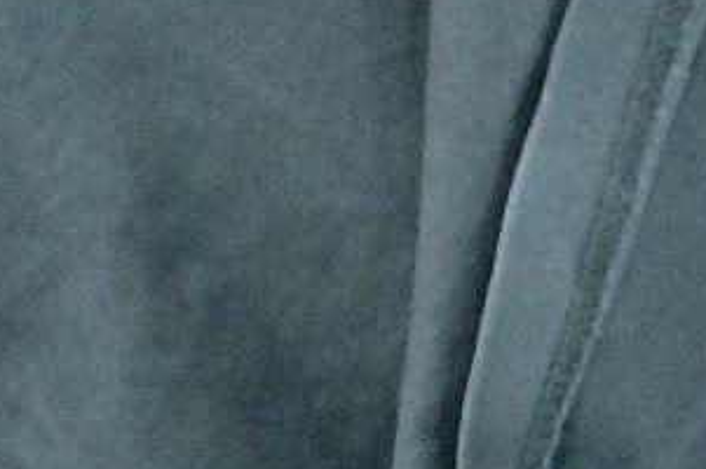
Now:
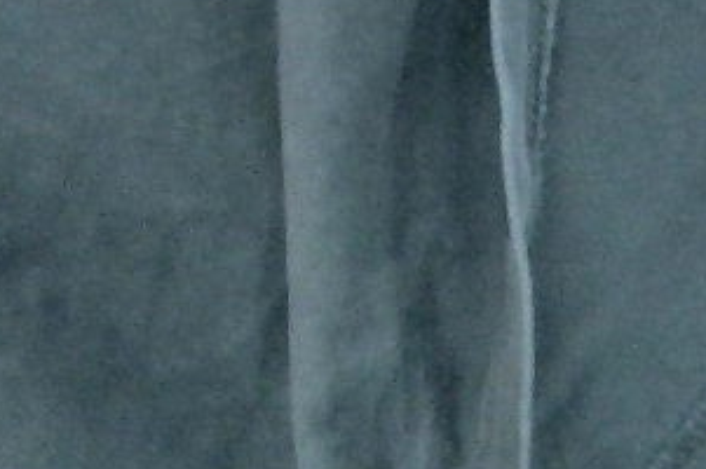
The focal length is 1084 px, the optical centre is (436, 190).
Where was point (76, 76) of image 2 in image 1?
[237, 68]
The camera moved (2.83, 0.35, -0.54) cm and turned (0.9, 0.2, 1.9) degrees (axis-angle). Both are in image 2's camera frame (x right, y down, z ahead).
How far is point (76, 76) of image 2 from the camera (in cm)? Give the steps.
Match in image 1: (237, 68)
Lens distortion: small
With the camera's turn undone = (237, 68) rotated by (-0.9, -0.2, -1.9) degrees = (230, 92)
Shift in x = 230 - 76 = 154 px
Pixels from centre = 230 - 436 = -206 px
Depth = (focal length * move right - pixels from centre * move ahead) / shift = (1084 * 2.83 - (-206) * (-0.54)) / 154 = (3067.72 - 111.24) / 154 = 2956.48 / 154 = 19.2 cm
